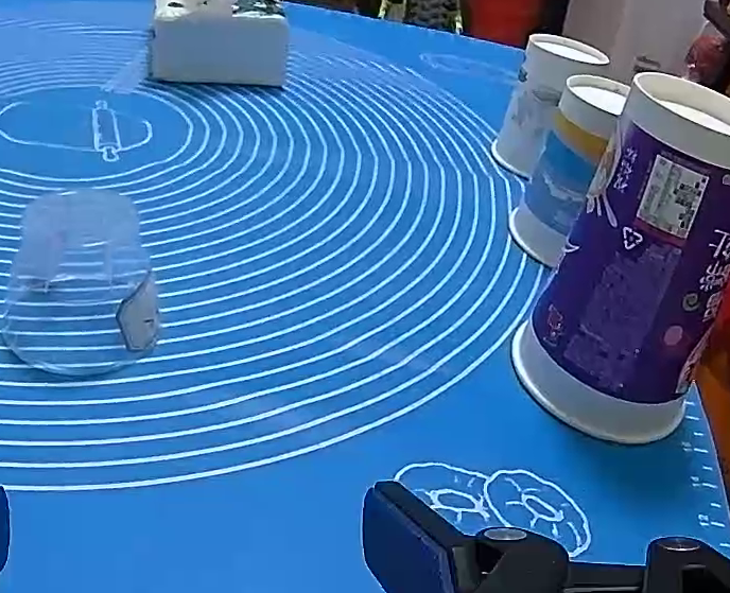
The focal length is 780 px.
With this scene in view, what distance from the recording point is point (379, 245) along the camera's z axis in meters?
0.388

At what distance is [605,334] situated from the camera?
28.7 cm

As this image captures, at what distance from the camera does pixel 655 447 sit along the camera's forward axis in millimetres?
303

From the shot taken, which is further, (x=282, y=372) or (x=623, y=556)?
(x=282, y=372)

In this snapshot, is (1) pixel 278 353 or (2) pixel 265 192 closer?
(1) pixel 278 353

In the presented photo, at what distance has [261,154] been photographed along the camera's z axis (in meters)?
0.447

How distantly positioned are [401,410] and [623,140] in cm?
12.7

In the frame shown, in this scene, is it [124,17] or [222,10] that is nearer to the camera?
[222,10]

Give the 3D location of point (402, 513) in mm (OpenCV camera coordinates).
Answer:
(7, 35, 125)

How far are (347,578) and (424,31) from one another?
23.27 inches

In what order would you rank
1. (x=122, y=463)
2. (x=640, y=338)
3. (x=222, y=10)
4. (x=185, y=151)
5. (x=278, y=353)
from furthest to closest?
(x=222, y=10), (x=185, y=151), (x=278, y=353), (x=640, y=338), (x=122, y=463)

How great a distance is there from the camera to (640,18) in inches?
59.20

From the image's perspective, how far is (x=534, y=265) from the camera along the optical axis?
0.399 m

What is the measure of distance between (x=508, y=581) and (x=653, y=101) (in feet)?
0.683

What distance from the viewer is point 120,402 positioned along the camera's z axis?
0.883 ft

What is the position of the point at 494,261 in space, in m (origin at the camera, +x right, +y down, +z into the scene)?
(0.065, -0.017, 0.395)

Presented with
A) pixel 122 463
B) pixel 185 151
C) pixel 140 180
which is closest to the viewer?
pixel 122 463

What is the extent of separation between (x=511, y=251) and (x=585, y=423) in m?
0.127

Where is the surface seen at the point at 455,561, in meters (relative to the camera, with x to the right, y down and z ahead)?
(0.013, 0.035, 0.104)

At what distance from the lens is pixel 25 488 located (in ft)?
0.751

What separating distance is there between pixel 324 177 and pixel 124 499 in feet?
0.801

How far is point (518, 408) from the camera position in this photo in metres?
0.307

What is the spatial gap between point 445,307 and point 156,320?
0.420 ft
